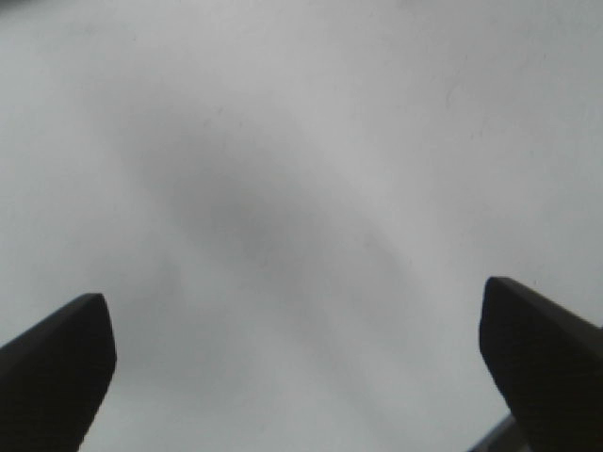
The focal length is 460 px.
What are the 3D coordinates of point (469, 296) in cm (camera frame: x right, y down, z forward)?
(10.0, 5.3, 27.4)

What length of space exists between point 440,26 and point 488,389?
23.6cm

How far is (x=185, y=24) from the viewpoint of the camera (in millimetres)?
267

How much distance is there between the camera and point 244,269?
0.801 feet

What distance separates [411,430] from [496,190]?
0.154 m

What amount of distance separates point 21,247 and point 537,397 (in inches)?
8.95

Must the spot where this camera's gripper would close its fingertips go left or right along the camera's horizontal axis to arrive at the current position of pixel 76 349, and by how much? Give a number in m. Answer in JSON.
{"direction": "left", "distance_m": 0.049}

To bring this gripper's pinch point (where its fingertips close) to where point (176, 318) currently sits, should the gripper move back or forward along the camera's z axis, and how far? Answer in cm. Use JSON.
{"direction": "forward", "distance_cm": 11.1}

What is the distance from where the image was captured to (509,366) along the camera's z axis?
0.109 meters

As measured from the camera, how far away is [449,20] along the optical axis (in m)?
0.329

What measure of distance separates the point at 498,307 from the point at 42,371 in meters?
0.100

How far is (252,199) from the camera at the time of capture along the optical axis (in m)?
0.254

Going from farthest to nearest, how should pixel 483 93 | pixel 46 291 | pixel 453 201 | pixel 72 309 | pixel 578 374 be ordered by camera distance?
pixel 483 93 > pixel 453 201 > pixel 46 291 > pixel 72 309 > pixel 578 374

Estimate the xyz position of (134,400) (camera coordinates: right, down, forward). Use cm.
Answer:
(-7.7, 9.0, 21.7)

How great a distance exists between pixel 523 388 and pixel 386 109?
214mm

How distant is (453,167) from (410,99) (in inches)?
2.03

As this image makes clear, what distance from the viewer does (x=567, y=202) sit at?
1.014 feet

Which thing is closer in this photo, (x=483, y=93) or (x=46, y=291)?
(x=46, y=291)

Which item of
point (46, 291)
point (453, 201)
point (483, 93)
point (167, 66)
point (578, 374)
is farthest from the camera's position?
point (483, 93)

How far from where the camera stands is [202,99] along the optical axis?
0.855 feet

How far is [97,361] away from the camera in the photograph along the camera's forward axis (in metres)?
0.111

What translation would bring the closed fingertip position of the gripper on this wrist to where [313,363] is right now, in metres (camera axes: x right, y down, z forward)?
(0.007, 0.049, 0.117)

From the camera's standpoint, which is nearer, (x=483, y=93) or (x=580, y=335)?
(x=580, y=335)

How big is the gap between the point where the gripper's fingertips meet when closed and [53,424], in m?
0.057

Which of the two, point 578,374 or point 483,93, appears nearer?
point 578,374

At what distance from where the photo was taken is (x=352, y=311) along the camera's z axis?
25.1 cm

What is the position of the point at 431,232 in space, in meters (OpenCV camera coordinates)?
(0.079, 0.016, 0.279)
